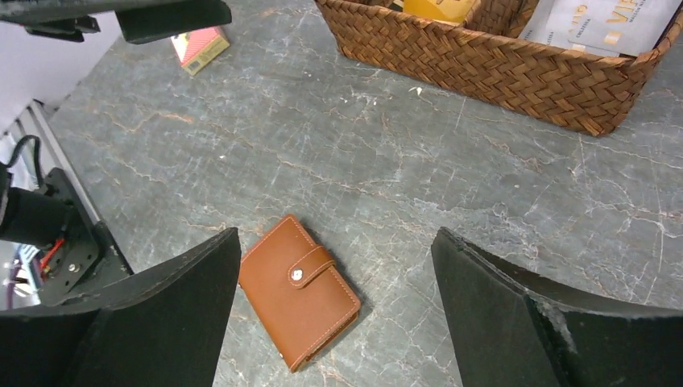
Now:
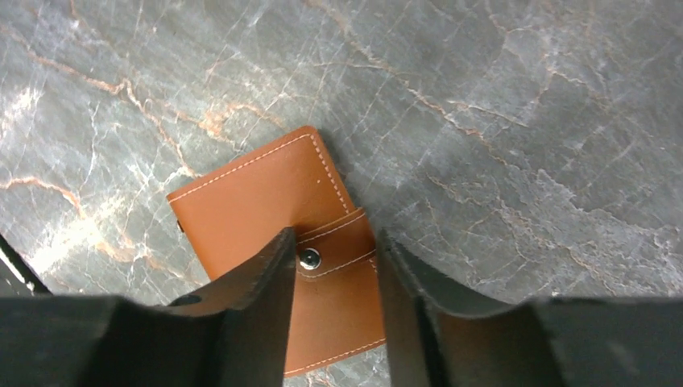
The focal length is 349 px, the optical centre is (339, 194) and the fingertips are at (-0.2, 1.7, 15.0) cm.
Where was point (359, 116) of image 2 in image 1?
[321, 204]
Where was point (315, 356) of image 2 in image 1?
[306, 340]
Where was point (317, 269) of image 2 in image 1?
[301, 279]
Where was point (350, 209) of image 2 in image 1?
[315, 246]
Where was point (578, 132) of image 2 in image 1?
[425, 175]
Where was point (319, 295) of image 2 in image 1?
[304, 296]
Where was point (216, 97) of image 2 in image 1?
[260, 217]
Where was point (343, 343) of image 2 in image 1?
[323, 324]
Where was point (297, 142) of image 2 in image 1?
[285, 222]
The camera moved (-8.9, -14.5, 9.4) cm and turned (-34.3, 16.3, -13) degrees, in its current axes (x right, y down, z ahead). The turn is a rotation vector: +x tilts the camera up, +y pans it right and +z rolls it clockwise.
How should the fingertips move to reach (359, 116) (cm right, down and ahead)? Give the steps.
Same point in image 1: (321, 204)
Lens distortion: small
Corrected for the turn = (321, 204) rotated by (34.3, -16.3, 13) degrees = (227, -57)
Parallax in y = -57 − 116 = -173 px
Pixels from centre = -57 − 194 = -251 px
Depth = (focal length × move down − pixels from centre × move ahead) / parallax = (349 × (-14.5) − (-251) × 9.4) / (-173) = (-5060.5 − (-2359.4)) / (-173) = -2701.1 / (-173) = 15.6 cm
Right of the camera = (x − centre x) × depth / focal length = (359 − 339) × 15.6 / 349 = 0.9 cm
Down from the camera = (y − centre y) × depth / focal length = (116 − 194) × 15.6 / 349 = -3.5 cm
Offset = (right, down, depth) − fingertips = (0.9, -3.5, 15.6) − (-0.2, 1.7, 15.0) = (1.1, -5.2, 0.6) cm
If I closed now, would that point be between the fingertips? no
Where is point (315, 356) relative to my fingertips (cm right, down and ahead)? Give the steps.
Same point in image 1: (306, 340)
Lens distortion: small
Corrected for the turn = (306, 340) rotated by (34.3, -16.3, 13) degrees = (194, 102)
Parallax in y = 102 − 356 = -254 px
Pixels from centre = 102 − 194 = -92 px
Depth = (focal length × move down − pixels from centre × move ahead) / parallax = (349 × (-14.5) − (-92) × 9.4) / (-254) = (-5060.5 − (-864.8)) / (-254) = -4195.7 / (-254) = 16.5 cm
Right of the camera = (x − centre x) × depth / focal length = (315 − 339) × 16.5 / 349 = -1.1 cm
Down from the camera = (y − centre y) × depth / focal length = (356 − 194) × 16.5 / 349 = 7.7 cm
Offset = (right, down, depth) − fingertips = (-1.1, 7.7, 16.5) − (-0.2, 1.7, 15.0) = (-0.9, 6.0, 1.5) cm
If I closed now, would that point be between the fingertips? no
